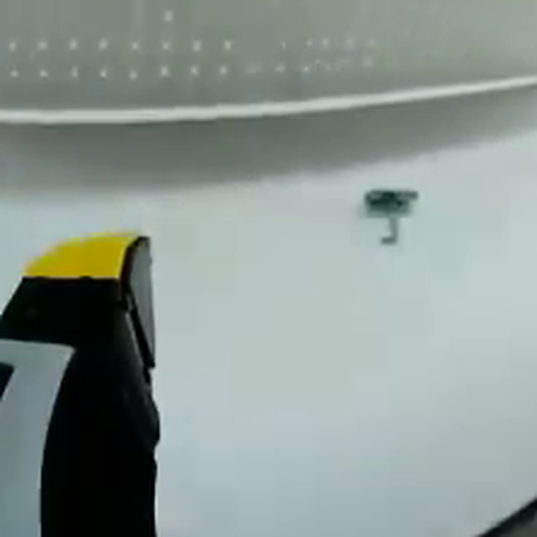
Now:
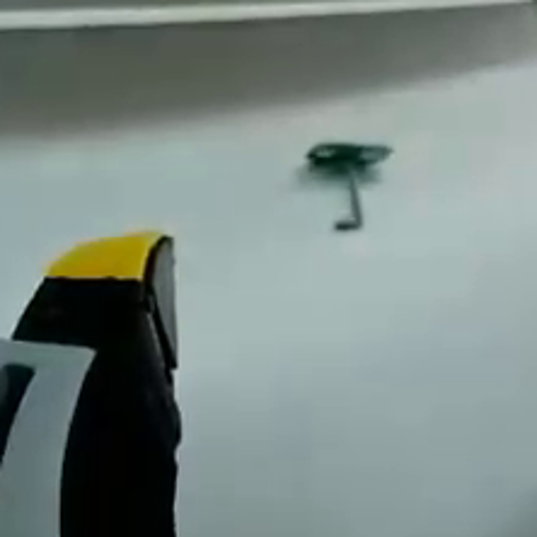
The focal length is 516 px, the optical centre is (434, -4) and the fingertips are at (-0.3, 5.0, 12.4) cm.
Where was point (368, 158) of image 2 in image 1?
[405, 204]
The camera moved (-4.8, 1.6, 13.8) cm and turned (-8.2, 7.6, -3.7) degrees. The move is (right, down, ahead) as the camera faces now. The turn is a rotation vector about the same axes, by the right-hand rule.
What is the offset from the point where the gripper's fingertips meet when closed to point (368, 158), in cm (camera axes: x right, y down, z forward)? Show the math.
Same point in image 1: (405, 204)
Lens distortion: too large to triangulate
Estimated depth ≈ 26.2 cm
Right of the camera ≈ -3.5 cm
Down from the camera ≈ 8.6 cm
Offset = (right, down, depth) - fingertips = (-3.5, 8.6, 26.2) - (-0.3, 5.0, 12.4) = (-3.2, 3.6, 13.8) cm
Would closing now pinch that exact spot? no
